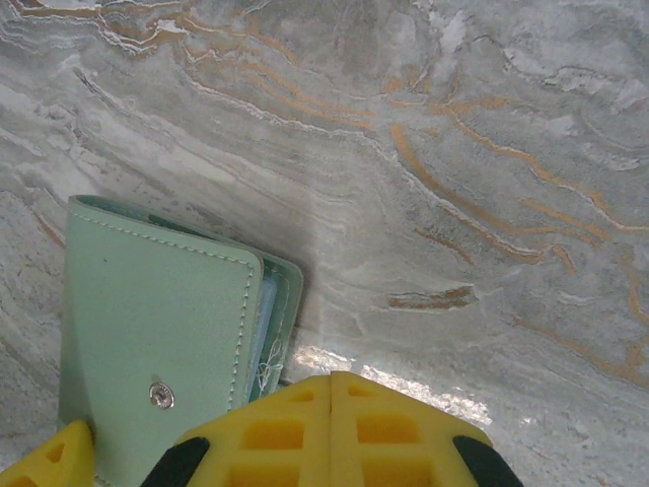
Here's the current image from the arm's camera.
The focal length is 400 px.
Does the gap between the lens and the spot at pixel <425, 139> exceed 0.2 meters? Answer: no
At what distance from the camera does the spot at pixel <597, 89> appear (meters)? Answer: Looks like 0.095 meters.
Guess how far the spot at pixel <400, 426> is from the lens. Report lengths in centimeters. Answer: I'd estimate 7.2 centimeters.
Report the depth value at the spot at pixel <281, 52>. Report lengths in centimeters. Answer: Roughly 11.4 centimeters.
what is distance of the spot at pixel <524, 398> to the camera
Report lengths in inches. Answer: 4.4 inches from the camera.
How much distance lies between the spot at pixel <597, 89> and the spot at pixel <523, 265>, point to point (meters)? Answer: 0.046 meters or so.
